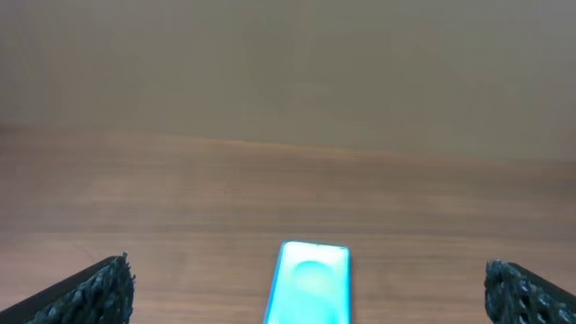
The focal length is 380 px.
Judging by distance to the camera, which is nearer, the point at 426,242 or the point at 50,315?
the point at 50,315

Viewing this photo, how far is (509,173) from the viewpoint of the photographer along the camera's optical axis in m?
0.591

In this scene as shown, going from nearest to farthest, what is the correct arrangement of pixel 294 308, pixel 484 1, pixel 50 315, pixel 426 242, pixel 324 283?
pixel 50 315 < pixel 294 308 < pixel 324 283 < pixel 426 242 < pixel 484 1

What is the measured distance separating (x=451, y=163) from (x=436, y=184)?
0.093 metres

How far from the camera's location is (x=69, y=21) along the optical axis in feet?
1.800

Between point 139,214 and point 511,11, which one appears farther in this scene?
point 511,11

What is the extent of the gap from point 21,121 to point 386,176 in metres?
0.572

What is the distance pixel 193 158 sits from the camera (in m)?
0.561

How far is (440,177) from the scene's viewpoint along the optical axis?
567 mm

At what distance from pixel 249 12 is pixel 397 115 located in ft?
0.918

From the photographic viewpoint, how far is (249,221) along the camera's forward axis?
43.9 cm

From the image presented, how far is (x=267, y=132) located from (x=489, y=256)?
0.369m

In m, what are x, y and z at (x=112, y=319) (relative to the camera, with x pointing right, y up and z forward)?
(-0.040, -0.036, 0.092)

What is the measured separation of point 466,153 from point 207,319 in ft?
1.688

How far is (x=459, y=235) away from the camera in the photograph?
438 millimetres

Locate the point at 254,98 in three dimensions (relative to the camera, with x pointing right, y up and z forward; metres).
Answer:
(-0.051, 0.100, 0.598)

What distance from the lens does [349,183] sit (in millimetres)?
530

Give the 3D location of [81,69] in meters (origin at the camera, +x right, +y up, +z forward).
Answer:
(-0.306, 0.138, 0.579)

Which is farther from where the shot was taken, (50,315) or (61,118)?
(61,118)

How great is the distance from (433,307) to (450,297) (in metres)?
0.023

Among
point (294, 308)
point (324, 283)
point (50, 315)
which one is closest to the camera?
point (50, 315)

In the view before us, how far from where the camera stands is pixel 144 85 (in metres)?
0.591

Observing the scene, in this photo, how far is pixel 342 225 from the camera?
17.42 inches
